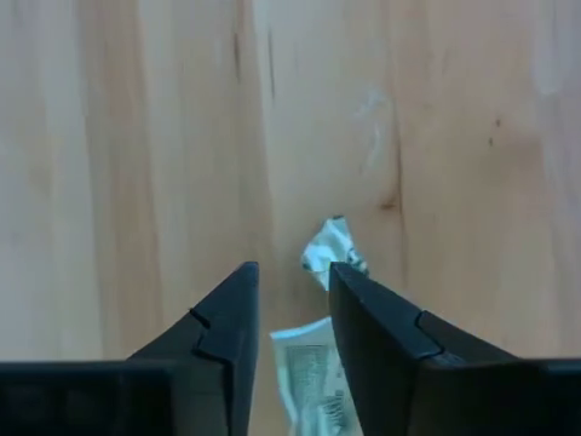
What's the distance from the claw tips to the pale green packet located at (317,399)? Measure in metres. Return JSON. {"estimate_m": 0.041}
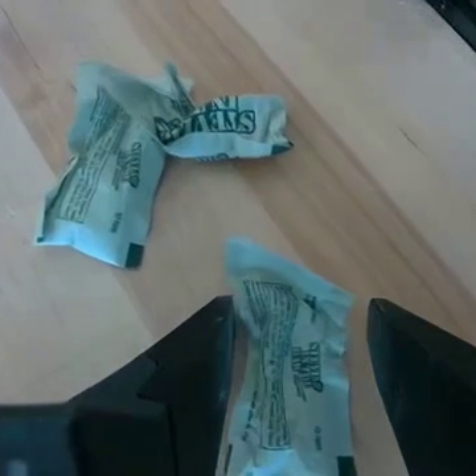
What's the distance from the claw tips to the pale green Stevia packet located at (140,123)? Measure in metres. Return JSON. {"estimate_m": 0.069}
